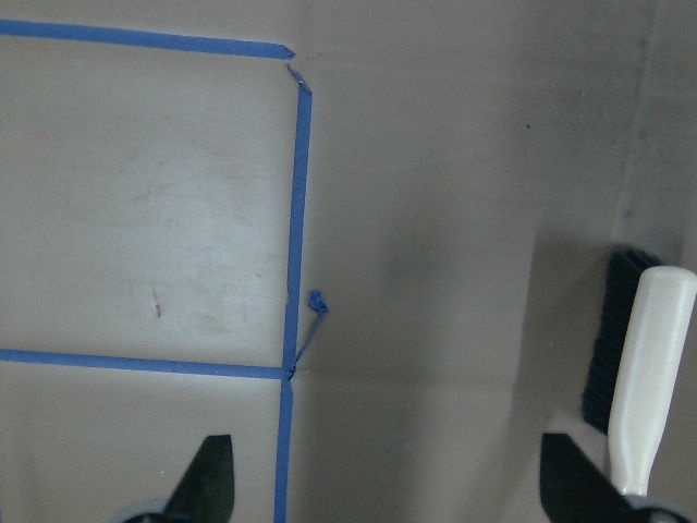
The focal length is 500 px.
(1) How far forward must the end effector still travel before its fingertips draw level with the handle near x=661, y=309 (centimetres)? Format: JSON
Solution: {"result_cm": 18.6}
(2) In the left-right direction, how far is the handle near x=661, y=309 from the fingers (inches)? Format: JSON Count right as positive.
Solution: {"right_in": 7.9}
